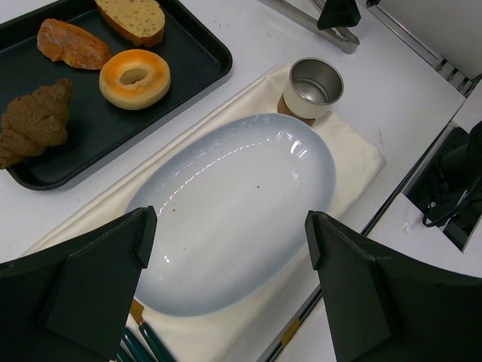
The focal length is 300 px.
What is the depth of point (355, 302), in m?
0.10
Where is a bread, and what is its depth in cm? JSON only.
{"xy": [74, 42], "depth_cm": 40.6}
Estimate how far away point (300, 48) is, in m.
0.53
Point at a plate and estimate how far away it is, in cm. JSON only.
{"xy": [234, 204], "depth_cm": 39.5}
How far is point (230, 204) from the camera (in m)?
0.39
